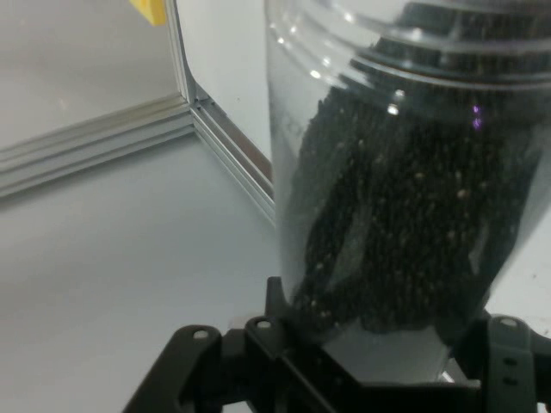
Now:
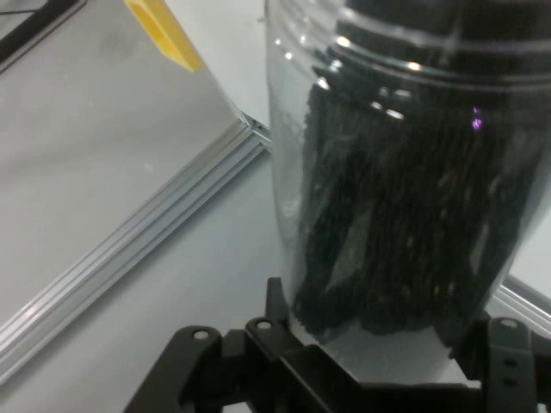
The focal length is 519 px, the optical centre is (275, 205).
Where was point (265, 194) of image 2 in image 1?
[180, 172]
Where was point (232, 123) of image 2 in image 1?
[171, 94]
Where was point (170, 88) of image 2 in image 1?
[117, 39]
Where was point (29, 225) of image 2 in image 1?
out of view
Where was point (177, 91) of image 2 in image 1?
[123, 45]
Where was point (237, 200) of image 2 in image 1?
[148, 169]
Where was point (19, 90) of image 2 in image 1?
out of view
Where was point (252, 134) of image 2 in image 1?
[188, 112]
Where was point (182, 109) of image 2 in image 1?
[121, 63]
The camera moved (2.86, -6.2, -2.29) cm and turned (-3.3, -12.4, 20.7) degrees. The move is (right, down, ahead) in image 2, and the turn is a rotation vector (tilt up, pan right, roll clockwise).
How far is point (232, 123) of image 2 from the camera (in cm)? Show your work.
In image 1: (171, 94)
Lens distortion: small
Corrected for the turn = (171, 94) rotated by (3.3, 12.4, -20.7) degrees = (245, 90)
Shift in y = 90 − 123 = -33 px
Pixels from centre = 90 − 205 = -115 px
Depth = (focal length × move down − pixels from centre × move ahead) / shift = (519 × (-6.2) − (-115) × (-2.29)) / (-33) = (-3217.8 − 263.35) / (-33) = -3481.15 / (-33) = 105.5 cm
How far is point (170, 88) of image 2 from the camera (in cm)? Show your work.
In image 1: (117, 39)
Lens distortion: small
Corrected for the turn = (117, 39) rotated by (3.3, 12.4, -20.7) degrees = (179, 61)
Shift in y = 61 − 88 = -27 px
Pixels from centre = 61 − 205 = -144 px
Depth = (focal length × move down − pixels from centre × move ahead) / shift = (519 × (-6.2) − (-144) × (-2.29)) / (-27) = (-3217.8 − 329.76) / (-27) = -3547.56 / (-27) = 131.4 cm
